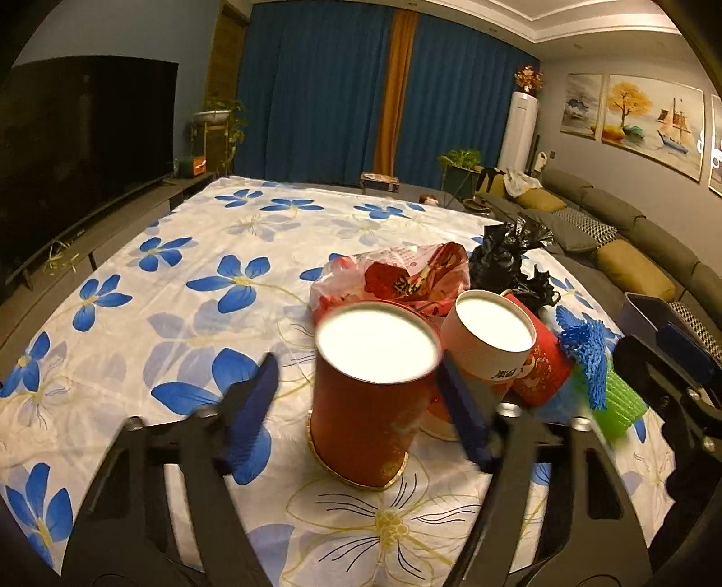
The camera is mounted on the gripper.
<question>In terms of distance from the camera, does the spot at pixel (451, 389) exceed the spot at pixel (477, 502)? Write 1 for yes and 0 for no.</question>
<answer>0</answer>
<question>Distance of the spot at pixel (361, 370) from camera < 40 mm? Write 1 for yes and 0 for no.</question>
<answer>0</answer>
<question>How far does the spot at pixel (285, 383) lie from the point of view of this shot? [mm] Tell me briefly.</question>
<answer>Depth: 174 mm.</answer>
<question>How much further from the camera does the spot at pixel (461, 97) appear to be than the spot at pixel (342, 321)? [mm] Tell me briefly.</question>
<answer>2365 mm behind.</answer>
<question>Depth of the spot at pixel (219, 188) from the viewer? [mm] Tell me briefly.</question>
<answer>The spot at pixel (219, 188) sits about 520 mm away.</answer>
